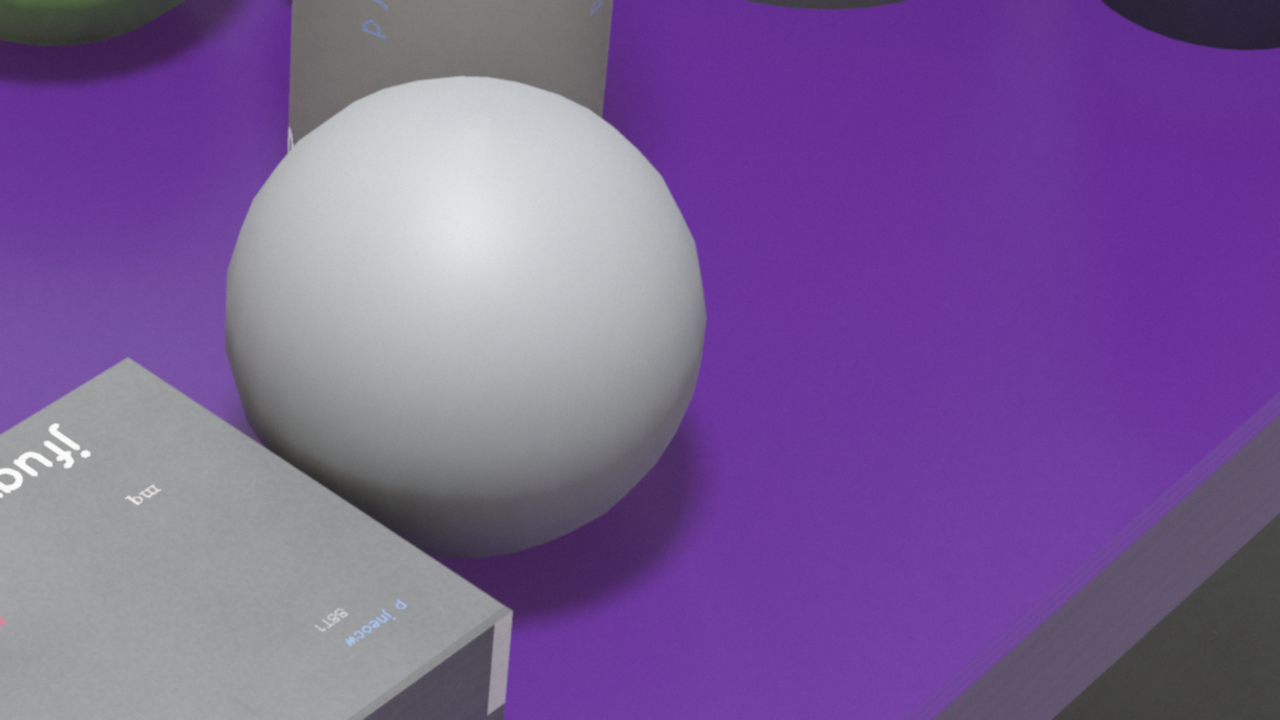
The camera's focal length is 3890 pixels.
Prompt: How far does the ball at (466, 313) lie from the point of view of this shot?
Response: The ball at (466, 313) sits about 50.7 cm away.

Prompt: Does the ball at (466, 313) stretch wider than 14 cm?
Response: No

